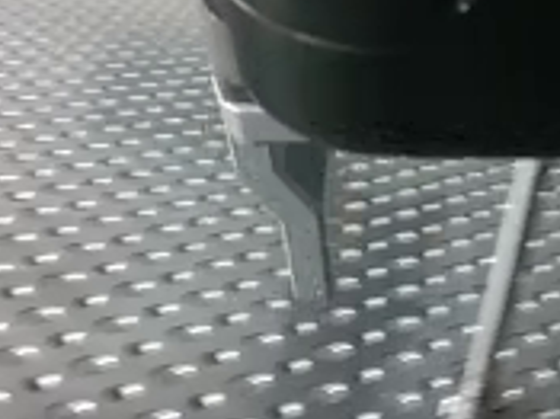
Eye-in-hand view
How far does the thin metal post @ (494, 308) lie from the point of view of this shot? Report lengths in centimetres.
Roughly 23.9 centimetres.
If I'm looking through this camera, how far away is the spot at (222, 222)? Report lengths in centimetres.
34.3 centimetres.
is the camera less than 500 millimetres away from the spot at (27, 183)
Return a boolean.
True
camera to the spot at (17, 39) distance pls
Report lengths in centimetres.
Around 50.1 centimetres.
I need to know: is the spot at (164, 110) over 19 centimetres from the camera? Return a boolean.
True
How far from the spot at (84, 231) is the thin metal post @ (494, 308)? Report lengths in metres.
Approximately 0.145 metres.
